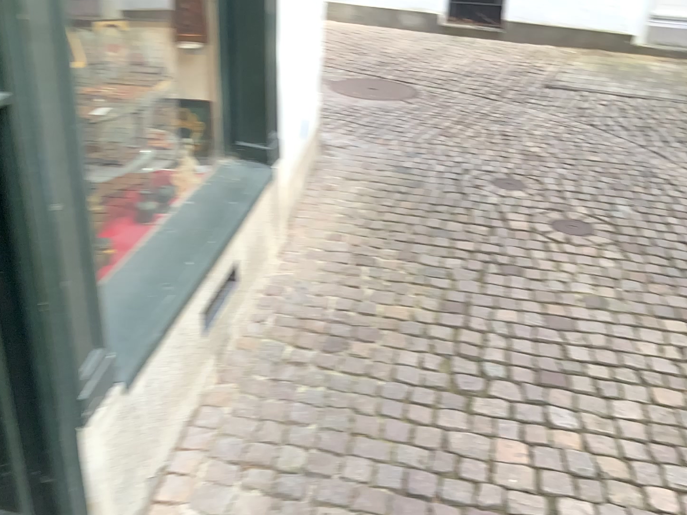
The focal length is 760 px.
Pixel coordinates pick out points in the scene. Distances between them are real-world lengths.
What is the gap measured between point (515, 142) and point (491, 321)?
246 cm

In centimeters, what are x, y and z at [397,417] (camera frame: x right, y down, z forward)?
(16, 48, 230)

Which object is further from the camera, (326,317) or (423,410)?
(326,317)

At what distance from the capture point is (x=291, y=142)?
13.5 feet

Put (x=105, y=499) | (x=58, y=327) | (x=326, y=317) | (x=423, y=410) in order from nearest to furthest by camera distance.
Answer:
(x=58, y=327) < (x=105, y=499) < (x=423, y=410) < (x=326, y=317)

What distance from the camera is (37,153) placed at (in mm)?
1306

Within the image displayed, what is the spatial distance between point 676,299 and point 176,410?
2.12m

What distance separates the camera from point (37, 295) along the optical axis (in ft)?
4.57

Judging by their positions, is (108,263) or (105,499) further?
(108,263)

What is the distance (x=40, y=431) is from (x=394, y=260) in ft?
6.51

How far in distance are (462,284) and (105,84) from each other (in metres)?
1.58

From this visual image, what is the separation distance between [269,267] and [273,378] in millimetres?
776

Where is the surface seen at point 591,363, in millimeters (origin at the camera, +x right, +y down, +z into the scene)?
(853, 367, 2670)

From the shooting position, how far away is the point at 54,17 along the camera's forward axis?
1327mm

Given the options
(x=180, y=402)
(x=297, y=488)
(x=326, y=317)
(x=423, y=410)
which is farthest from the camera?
(x=326, y=317)

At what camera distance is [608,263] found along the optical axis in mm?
3436

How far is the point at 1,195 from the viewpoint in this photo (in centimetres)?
136

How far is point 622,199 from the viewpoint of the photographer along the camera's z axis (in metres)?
4.21

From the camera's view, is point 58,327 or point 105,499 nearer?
point 58,327

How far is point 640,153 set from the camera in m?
5.06

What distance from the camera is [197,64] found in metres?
2.94

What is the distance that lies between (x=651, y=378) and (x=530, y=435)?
61 cm

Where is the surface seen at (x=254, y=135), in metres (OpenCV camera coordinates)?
(-0.35, -0.49, 3.04)
